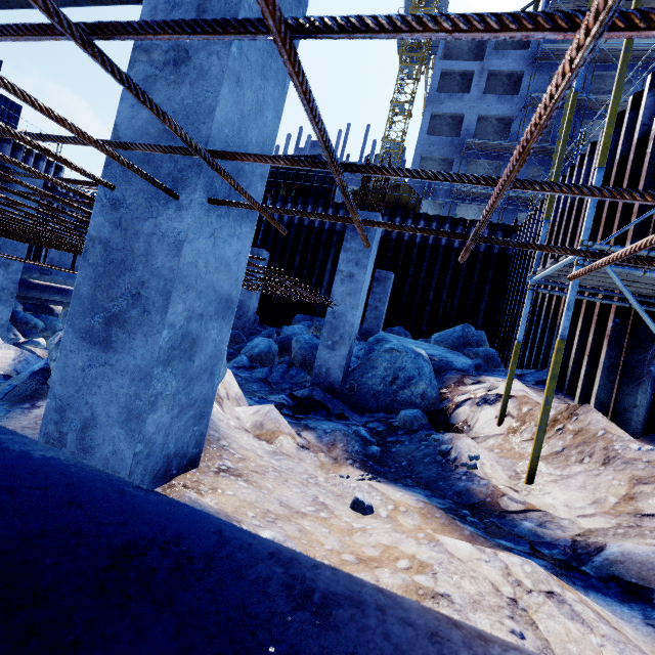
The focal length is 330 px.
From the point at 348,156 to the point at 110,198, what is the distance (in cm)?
7646

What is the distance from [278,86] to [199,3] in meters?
0.55

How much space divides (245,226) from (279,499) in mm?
1854

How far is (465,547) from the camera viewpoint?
191 centimetres

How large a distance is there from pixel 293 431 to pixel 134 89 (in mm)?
4002

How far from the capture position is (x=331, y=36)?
0.57m

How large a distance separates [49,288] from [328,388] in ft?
42.0

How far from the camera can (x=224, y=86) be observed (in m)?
1.61

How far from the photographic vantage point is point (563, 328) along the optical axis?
3.61m

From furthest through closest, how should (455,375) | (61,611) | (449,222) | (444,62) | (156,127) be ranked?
(444,62)
(449,222)
(455,375)
(156,127)
(61,611)

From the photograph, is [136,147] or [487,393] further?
[487,393]

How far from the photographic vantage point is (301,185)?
1619 centimetres

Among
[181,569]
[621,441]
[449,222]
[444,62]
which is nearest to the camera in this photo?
[181,569]

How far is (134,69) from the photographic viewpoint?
68.2 inches

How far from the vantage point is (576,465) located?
3.73 m

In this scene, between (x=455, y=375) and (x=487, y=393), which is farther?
(x=455, y=375)

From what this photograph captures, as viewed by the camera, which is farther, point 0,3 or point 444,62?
point 444,62

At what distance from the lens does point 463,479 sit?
12.0 ft

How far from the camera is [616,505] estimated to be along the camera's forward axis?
3.06 m

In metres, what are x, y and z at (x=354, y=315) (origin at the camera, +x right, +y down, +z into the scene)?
(0.53, -0.23, 6.43)

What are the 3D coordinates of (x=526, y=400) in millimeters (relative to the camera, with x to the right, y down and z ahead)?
(3125, 1149, 5141)

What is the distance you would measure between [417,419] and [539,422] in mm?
1826

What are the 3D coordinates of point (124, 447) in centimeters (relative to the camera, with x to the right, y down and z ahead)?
(-98, 58, 159)
